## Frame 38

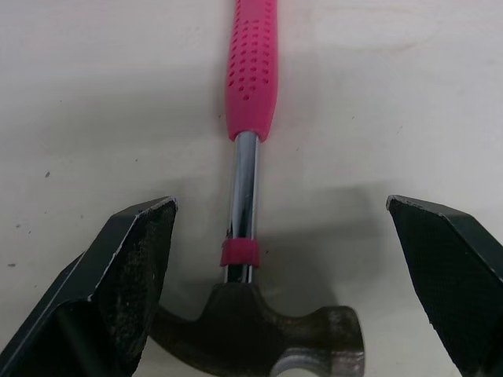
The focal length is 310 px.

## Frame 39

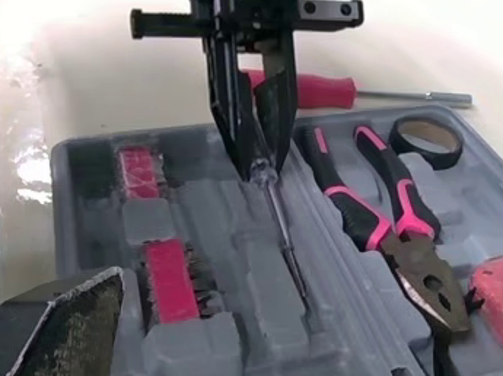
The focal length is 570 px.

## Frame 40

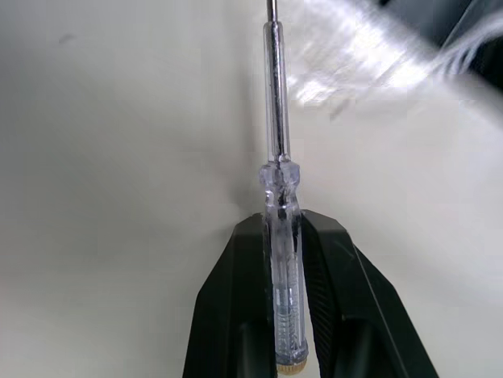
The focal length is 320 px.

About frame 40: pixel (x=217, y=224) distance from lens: 0.10 metres
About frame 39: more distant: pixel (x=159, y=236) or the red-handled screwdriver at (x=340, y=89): The red-handled screwdriver at (x=340, y=89)
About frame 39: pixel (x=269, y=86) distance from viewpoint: 0.29 metres
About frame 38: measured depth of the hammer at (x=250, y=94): 0.12 metres
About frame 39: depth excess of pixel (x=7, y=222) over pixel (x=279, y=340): 0.06 metres
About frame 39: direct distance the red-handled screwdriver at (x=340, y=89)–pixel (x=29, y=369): 0.34 metres
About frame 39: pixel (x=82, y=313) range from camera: 0.08 metres
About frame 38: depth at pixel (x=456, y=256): 0.07 metres
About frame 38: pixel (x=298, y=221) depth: 0.11 metres
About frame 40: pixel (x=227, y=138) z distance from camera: 0.10 metres
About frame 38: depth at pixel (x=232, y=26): 0.15 metres
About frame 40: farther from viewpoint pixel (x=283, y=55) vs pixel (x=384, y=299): Pixel (x=283, y=55)
